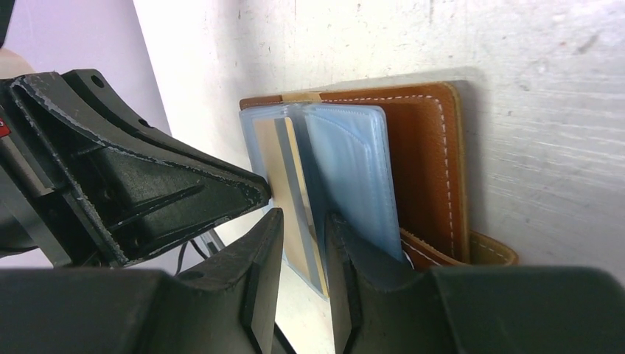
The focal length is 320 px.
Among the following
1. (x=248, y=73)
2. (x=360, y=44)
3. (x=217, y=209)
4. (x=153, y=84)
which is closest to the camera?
(x=360, y=44)

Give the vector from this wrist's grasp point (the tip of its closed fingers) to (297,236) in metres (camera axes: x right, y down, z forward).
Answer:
(-0.004, 0.013, 0.018)

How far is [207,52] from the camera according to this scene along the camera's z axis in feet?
0.841

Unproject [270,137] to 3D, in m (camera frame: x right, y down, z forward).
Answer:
(-0.020, -0.019, 0.159)

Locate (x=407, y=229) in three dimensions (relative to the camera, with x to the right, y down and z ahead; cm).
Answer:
(3.3, 1.8, 11.0)

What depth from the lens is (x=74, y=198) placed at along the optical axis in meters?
0.149

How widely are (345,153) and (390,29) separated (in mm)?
42

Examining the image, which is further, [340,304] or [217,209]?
[217,209]

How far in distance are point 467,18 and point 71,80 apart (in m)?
0.180

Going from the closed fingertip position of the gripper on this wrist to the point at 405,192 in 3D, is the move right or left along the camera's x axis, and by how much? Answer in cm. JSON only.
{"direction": "right", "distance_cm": 3.4}

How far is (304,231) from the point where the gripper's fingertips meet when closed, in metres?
0.012

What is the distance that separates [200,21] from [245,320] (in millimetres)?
251

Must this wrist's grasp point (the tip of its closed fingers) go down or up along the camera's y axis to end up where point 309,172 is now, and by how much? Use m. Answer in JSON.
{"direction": "up", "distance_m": 0.020}

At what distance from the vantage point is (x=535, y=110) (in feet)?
0.219

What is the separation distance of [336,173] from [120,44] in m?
0.626

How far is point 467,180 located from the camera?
8.6 centimetres

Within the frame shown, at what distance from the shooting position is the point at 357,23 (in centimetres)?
10.4

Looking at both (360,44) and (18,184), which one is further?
(18,184)

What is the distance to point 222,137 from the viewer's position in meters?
0.295

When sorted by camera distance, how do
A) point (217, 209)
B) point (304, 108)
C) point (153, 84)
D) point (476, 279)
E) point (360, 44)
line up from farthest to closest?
point (153, 84)
point (217, 209)
point (304, 108)
point (360, 44)
point (476, 279)

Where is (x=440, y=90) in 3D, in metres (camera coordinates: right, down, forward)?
(0.033, -0.022, 0.081)

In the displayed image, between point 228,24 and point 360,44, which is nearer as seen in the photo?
point 360,44

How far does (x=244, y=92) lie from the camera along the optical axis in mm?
212

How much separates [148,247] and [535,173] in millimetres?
174

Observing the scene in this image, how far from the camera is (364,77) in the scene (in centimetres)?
10.9

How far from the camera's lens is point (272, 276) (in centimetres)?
10.6

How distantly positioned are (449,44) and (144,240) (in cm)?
16.9
